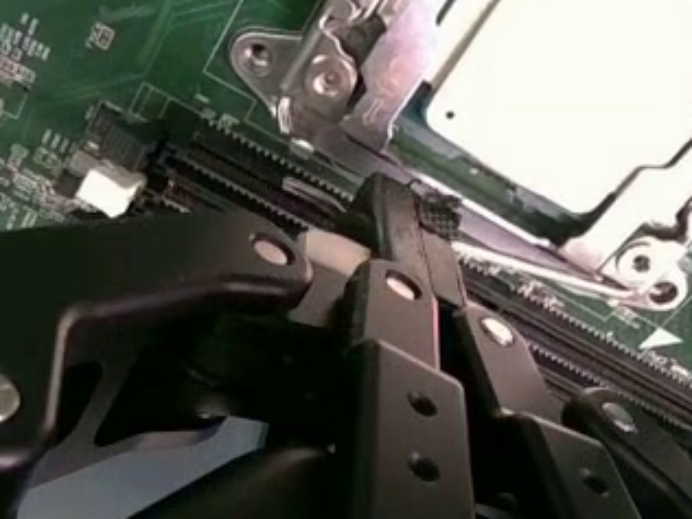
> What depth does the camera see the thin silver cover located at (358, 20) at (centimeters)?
14.5 cm.
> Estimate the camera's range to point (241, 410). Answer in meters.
0.109 m.
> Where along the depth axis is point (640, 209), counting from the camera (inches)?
6.3 in.
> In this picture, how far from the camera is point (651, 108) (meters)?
0.150 m.
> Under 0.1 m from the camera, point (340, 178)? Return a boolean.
False
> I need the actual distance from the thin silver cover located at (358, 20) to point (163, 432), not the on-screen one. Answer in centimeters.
7.6 cm.
